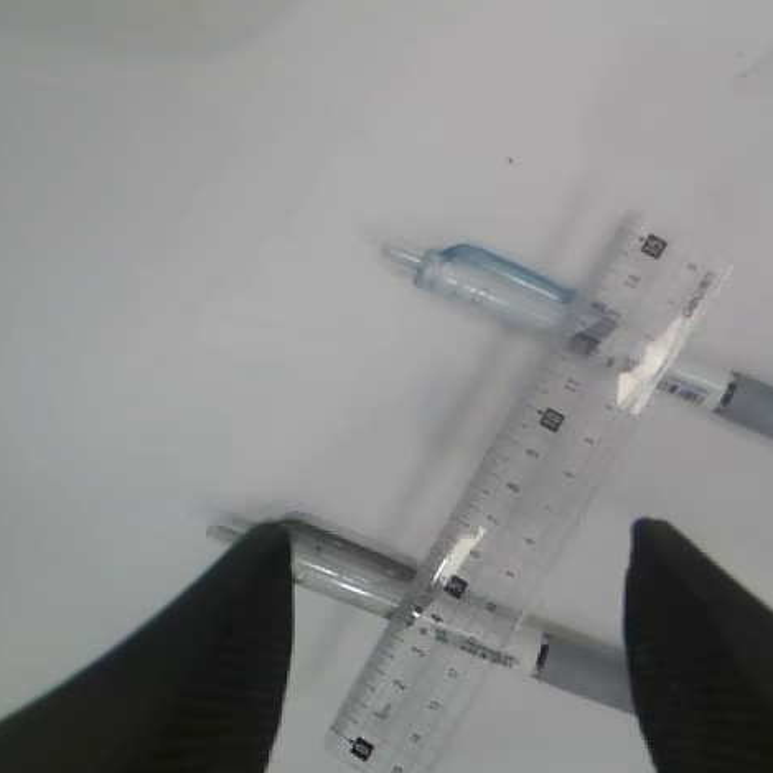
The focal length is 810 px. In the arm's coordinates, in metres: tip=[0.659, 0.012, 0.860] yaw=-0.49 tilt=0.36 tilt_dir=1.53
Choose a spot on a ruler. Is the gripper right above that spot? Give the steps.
Ruler: pixel (599, 370)
Spot straight below the gripper: (511, 475)
Error right in the image ≈ 0.022 m
Error up in the image ≈ 0.027 m
Image right, in the arm's axes = (cos(yaw), sin(yaw)) = (cos(-0.49), sin(-0.49)) = (0.882, -0.471)
Image up, in the arm's axes = (-sin(yaw), cos(yaw)) = (0.471, 0.882)
Move = error right × image right + error up × image up = 0.022 × (0.882, -0.471) + 0.027 × (0.471, 0.882) = (0.032, 0.013) m
Goal = tip + move = (0.659, 0.012) + (0.032, 0.013) = (0.691, 0.025) m
Length of the move = √(0.032² + 0.013²) = 0.035 m
Lined up (within 0.02 m)? 0.035 ≥ 0.02, so no
